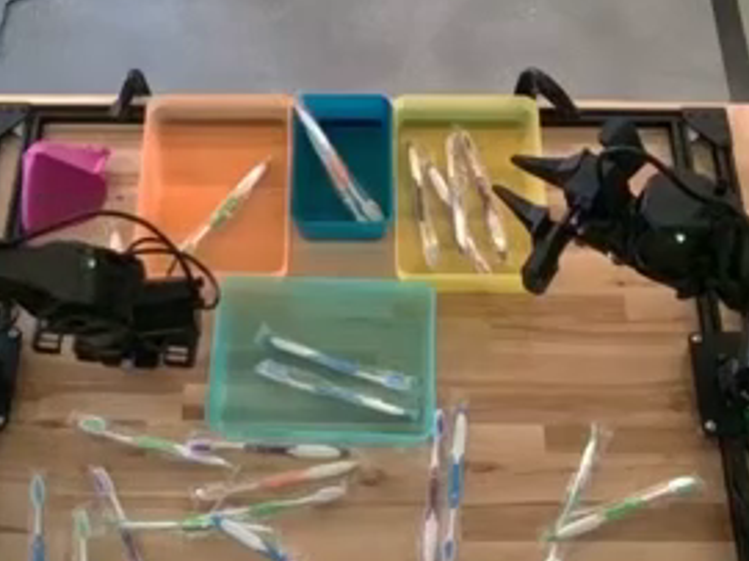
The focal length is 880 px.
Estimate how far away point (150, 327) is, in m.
0.88
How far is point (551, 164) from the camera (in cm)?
87.7
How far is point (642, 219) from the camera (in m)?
0.82
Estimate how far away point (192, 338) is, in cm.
97.4
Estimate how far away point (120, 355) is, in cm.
96.2
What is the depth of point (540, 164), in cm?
88.2
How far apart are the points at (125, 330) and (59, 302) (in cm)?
7.8
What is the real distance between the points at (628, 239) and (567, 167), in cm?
9.4
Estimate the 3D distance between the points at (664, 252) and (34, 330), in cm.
65.9
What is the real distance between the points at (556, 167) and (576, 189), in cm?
8.8
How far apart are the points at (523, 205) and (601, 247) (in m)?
0.08
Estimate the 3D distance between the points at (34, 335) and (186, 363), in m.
0.17
